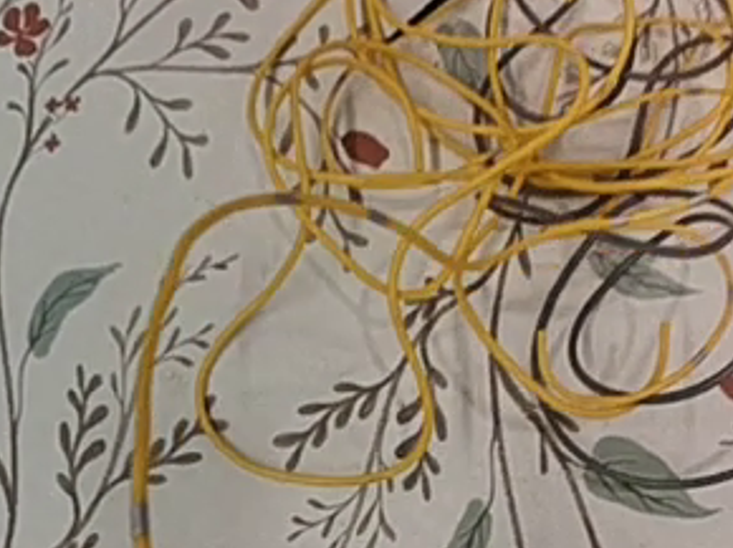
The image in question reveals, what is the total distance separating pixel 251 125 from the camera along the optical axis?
0.652 ft

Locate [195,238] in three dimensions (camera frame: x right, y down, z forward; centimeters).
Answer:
(-3.9, -0.8, 19.3)

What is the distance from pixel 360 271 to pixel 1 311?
0.085 m

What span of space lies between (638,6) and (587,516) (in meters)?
0.122

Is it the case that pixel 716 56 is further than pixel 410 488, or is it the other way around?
pixel 716 56

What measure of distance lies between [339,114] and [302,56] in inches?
0.70

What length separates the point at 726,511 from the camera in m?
0.177

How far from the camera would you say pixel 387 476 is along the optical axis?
6.96 inches

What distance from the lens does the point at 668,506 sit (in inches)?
6.98

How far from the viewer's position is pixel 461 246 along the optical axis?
0.626 ft

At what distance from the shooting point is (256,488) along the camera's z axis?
0.591 ft

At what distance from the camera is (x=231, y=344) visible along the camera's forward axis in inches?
7.38

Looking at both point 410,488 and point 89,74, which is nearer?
point 410,488

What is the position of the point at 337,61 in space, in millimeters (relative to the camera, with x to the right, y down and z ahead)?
(-6, -50, 202)

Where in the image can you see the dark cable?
(683,251)

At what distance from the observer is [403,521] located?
0.178 metres

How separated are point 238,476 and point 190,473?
0.011 m
